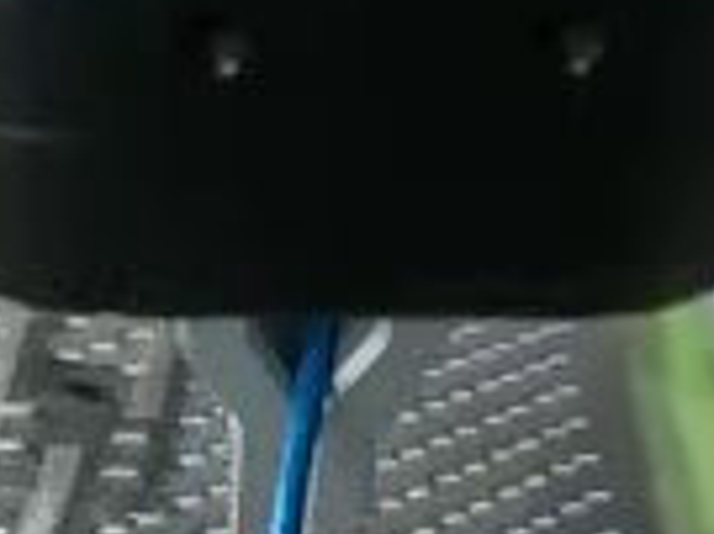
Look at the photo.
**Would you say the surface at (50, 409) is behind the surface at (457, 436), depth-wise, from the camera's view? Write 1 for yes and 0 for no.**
0

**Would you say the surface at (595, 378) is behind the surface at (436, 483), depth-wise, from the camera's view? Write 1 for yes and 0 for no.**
1

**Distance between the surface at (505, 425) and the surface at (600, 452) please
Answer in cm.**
roughly 3.2 centimeters

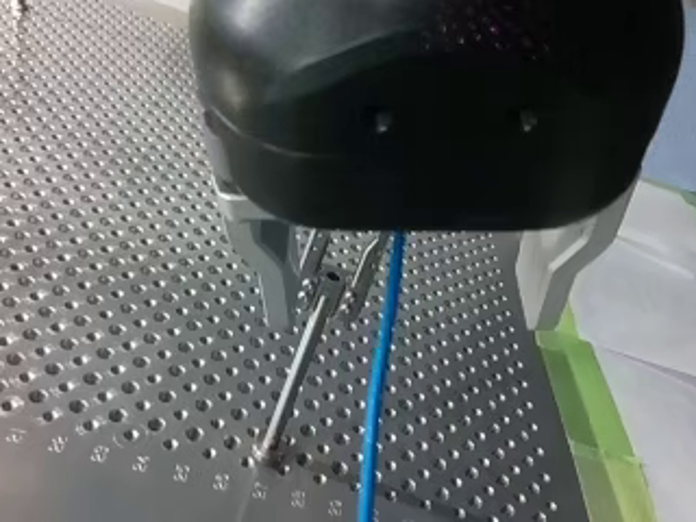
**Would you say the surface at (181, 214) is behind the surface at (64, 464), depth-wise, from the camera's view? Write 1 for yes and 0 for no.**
1

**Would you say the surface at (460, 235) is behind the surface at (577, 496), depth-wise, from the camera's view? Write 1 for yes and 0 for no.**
1

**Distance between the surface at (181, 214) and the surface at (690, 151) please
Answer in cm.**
roughly 83.5 centimeters

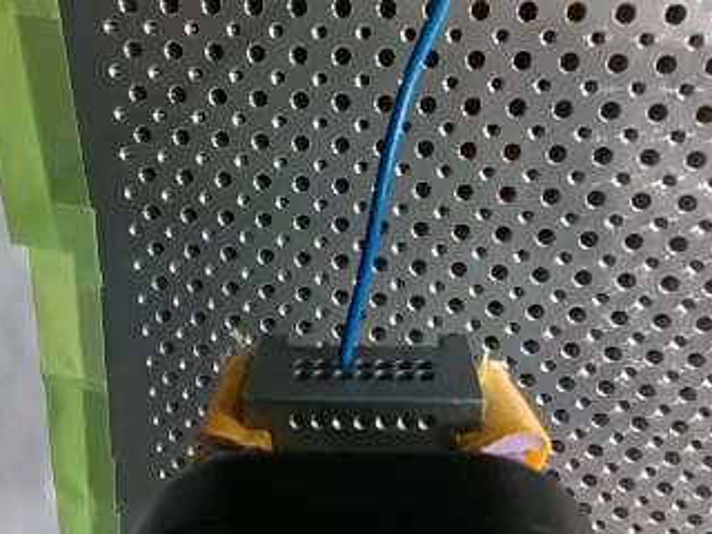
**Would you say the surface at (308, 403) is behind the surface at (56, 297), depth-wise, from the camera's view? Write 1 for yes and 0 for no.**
0

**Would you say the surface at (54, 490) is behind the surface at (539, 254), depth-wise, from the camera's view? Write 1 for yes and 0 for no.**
1

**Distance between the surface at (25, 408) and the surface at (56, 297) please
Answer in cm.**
roughly 8.8 centimeters

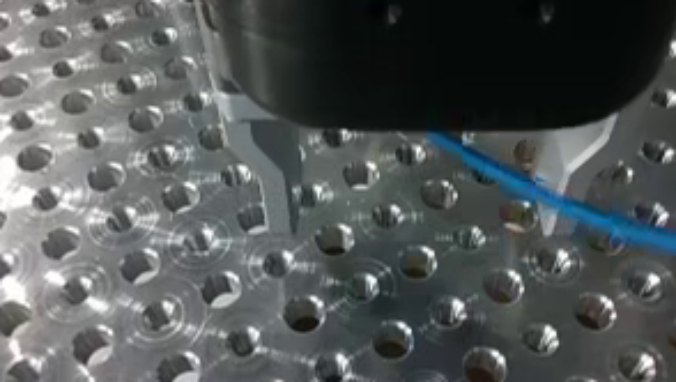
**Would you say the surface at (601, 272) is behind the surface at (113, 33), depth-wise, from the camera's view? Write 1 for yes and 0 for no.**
0

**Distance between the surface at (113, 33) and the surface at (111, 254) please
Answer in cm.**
roughly 7.6 centimeters

